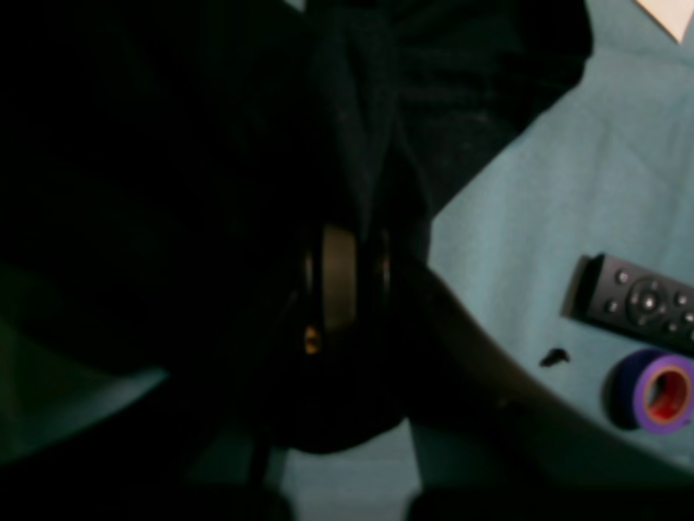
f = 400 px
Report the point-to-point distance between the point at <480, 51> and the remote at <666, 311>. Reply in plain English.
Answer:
The point at <480, 51> and the remote at <666, 311> sit about 19.8 centimeters from each other.
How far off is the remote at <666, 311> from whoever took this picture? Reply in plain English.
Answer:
Relative to the camera, the remote at <666, 311> sits at a depth of 24.4 centimeters.
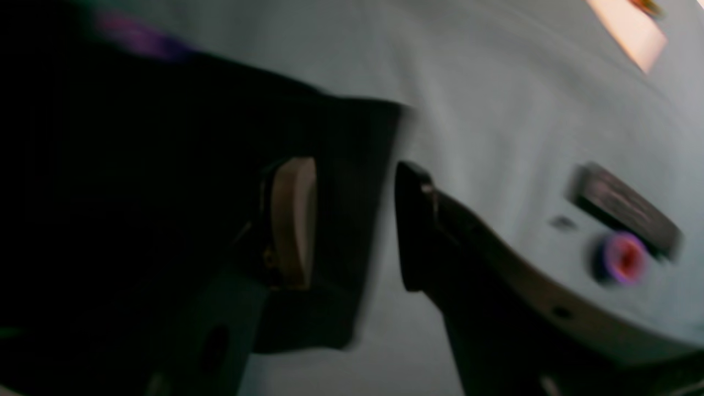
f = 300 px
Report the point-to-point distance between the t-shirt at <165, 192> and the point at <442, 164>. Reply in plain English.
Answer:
The t-shirt at <165, 192> and the point at <442, 164> sit about 20.6 centimeters from each other.
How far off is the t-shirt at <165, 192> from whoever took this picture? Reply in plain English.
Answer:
Relative to the camera, the t-shirt at <165, 192> sits at a depth of 17.9 centimeters.
